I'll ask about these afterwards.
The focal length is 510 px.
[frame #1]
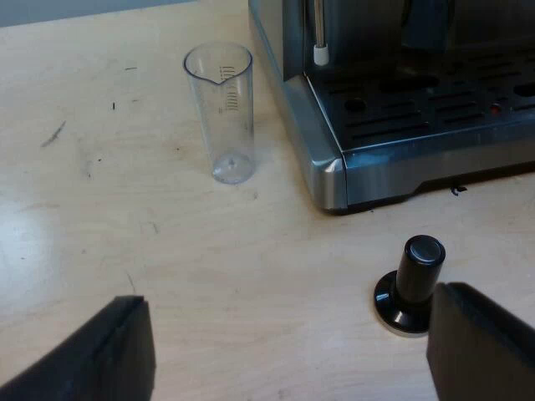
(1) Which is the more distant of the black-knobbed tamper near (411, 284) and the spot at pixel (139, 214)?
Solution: The spot at pixel (139, 214)
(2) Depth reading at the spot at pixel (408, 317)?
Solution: 349 mm
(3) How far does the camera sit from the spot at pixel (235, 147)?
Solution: 421 mm
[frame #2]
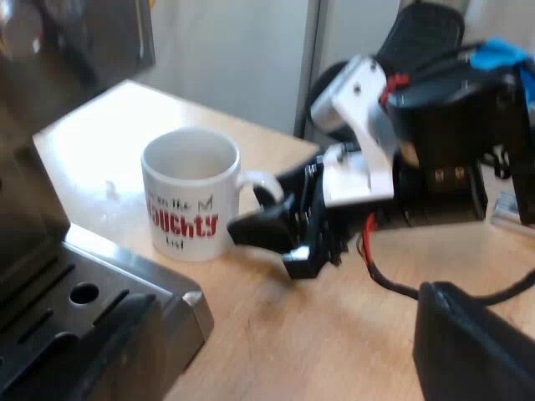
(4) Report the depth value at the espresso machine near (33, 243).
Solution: 366 mm
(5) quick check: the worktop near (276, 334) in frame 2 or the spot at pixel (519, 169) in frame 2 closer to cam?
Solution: The spot at pixel (519, 169) in frame 2
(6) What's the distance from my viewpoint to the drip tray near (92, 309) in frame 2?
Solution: 336 mm
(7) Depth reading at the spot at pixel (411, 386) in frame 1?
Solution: 327 mm
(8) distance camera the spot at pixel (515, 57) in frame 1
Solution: 471 mm
